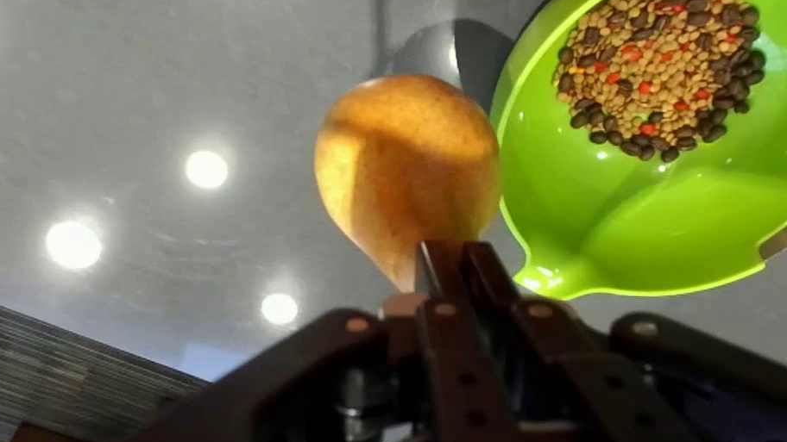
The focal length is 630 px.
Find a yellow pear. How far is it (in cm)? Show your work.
Pixel: (408, 145)
Edge pixels: (343, 231), (475, 103)
Size in pixels = √((475 − 343)² + (231 − 103)²) = 184 px
True size ≈ 5.7 cm
Distance = focal length × true size / size in pixels = 630 × 5.7 / 184 = 19.5 cm
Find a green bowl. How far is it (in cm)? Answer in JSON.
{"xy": [631, 227], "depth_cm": 38.8}
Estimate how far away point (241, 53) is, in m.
0.38
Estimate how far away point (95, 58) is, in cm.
38.8
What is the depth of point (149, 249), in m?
0.47
